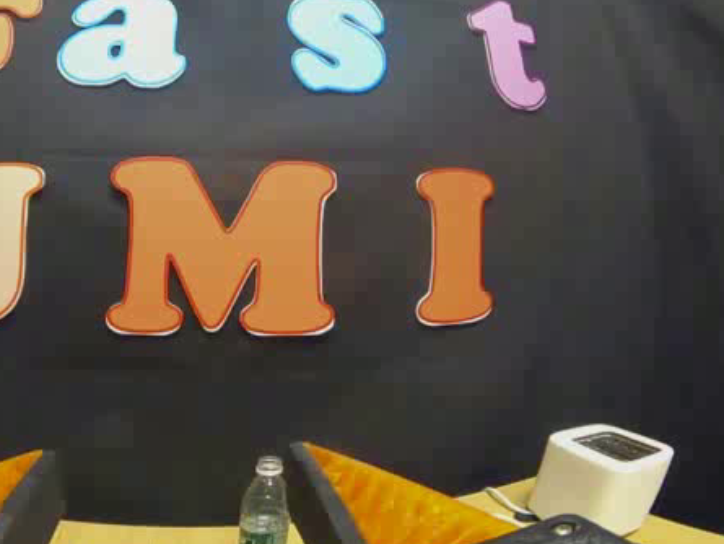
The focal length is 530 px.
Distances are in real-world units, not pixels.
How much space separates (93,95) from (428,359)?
716mm

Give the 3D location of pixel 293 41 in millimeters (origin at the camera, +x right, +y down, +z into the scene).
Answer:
(-91, -423, 761)

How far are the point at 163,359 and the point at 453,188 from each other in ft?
1.792

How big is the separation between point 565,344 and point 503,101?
510mm

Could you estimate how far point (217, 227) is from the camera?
723 mm

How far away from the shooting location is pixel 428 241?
82.9 cm

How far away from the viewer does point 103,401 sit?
2.291 feet

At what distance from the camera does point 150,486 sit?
2.371 ft

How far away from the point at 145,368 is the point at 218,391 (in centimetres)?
11.8

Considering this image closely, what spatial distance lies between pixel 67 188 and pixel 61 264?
0.440ft

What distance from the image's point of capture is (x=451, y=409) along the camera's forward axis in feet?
2.773

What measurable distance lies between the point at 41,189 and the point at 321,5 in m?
0.587

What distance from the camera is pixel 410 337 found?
2.688ft

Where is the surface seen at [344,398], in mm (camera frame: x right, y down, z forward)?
(-17, 222, 791)

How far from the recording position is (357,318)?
2.601 feet

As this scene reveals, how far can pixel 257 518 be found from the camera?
0.525 meters

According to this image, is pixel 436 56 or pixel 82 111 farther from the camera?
pixel 436 56

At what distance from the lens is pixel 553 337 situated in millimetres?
915

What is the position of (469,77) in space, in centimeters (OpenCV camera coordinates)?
(21.6, -37.5, 86.0)

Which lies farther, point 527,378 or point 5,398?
point 527,378

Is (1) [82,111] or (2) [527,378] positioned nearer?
(1) [82,111]
